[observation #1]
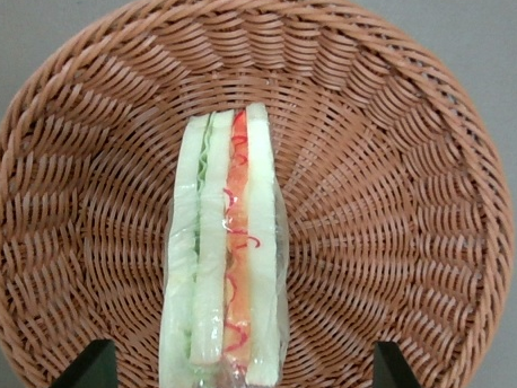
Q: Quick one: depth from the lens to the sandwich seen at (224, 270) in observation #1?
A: 18.9 cm
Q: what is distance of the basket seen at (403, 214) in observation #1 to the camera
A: 27.3 cm
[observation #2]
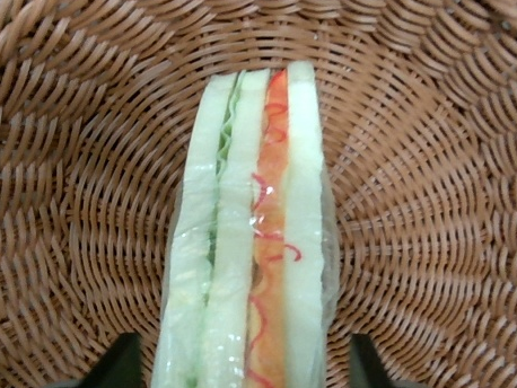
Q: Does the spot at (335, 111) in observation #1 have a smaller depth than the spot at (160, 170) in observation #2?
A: nope
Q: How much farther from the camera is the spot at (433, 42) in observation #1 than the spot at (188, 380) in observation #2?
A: 15.0 cm
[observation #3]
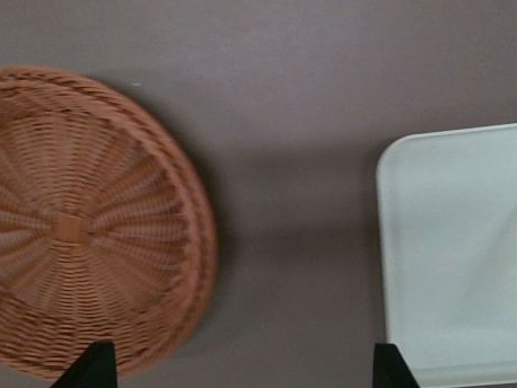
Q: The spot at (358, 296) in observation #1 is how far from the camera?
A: 28.0 cm
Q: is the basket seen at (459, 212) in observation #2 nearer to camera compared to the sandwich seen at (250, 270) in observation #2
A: nope
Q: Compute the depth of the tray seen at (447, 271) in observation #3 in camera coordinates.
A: 41.6 cm
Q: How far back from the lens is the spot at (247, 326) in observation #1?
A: 17.6 cm
